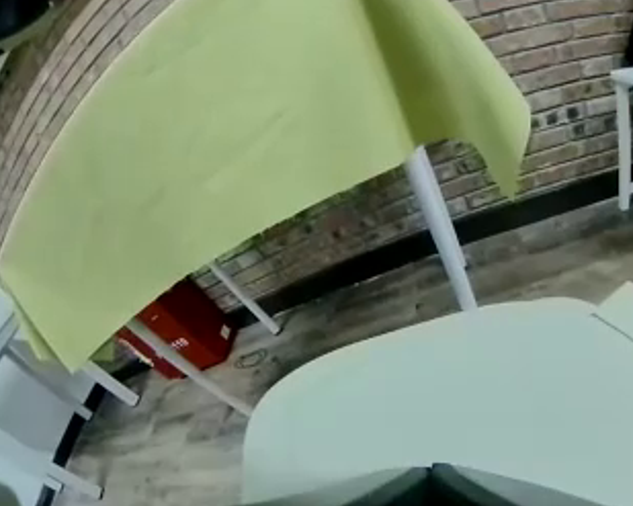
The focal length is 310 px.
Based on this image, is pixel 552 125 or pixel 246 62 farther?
pixel 552 125

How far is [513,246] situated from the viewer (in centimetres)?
82.4

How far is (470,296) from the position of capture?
52.1cm

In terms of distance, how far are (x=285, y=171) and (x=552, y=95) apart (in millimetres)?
830

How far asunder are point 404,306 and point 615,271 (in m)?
0.608

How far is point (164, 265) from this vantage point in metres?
0.445

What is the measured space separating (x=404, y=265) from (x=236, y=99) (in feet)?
2.834

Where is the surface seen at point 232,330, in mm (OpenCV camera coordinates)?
(-369, 319, 1363)

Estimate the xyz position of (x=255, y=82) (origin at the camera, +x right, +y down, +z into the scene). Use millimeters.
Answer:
(-64, -157, 297)

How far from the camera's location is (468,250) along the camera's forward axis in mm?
936

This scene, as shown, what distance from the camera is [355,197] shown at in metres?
0.999

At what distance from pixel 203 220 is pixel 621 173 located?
1034 millimetres

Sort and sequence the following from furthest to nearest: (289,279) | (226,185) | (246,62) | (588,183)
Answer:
(289,279)
(588,183)
(226,185)
(246,62)

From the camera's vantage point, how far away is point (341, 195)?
100.9 cm

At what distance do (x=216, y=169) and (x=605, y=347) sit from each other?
38.5cm

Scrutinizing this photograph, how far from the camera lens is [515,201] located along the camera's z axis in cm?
84.7

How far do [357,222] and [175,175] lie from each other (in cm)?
73.0

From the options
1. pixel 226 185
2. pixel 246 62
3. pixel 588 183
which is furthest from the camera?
pixel 588 183

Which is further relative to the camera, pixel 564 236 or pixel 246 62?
pixel 564 236

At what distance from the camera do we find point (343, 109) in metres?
0.279

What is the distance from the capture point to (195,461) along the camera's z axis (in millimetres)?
899

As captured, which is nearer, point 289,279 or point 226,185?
point 226,185

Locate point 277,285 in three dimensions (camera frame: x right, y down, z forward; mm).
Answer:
(-152, 124, 1252)
